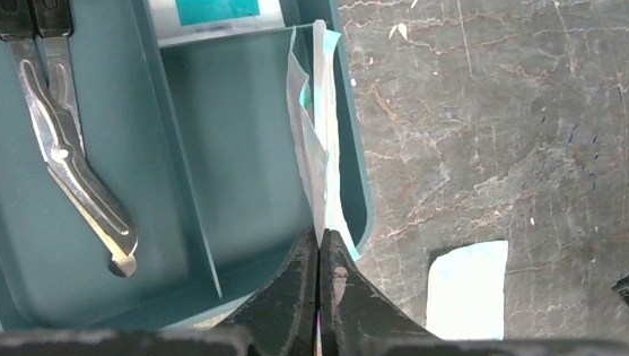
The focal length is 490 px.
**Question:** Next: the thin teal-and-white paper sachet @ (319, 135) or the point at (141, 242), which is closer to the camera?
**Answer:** Looks like the thin teal-and-white paper sachet @ (319, 135).

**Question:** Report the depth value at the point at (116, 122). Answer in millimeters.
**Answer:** Roughly 202 mm from the viewpoint.

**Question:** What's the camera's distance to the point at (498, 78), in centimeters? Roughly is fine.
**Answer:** The point at (498, 78) sits about 30 cm away.

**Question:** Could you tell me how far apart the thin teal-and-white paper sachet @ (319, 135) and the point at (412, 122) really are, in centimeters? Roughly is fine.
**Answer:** About 14 cm.

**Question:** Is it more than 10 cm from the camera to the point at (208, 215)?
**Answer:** Yes

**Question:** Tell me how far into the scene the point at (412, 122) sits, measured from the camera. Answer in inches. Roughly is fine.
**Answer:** Around 11 in.

